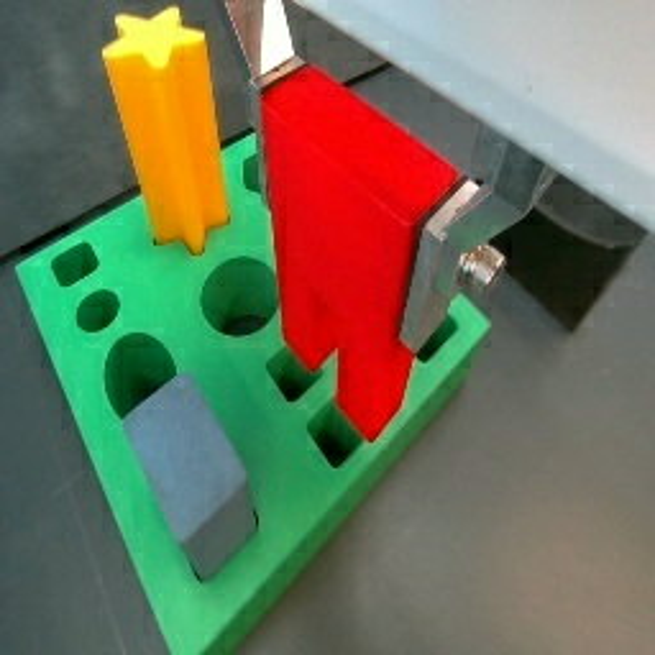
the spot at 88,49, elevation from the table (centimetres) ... 8
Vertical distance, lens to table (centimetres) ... 25
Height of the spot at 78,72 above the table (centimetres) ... 7
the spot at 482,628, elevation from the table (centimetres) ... 0
